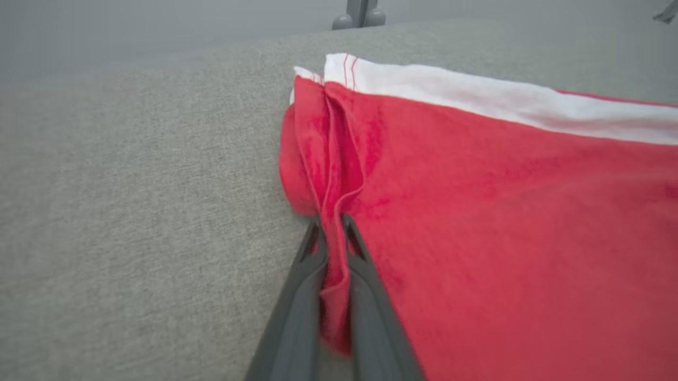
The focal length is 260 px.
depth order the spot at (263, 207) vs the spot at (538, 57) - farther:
The spot at (538, 57).
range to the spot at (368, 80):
16 centimeters.
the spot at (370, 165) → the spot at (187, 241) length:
9 centimeters.
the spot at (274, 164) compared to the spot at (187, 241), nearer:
The spot at (187, 241).
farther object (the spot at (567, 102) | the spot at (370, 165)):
The spot at (567, 102).
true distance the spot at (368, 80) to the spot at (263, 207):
10 centimeters.
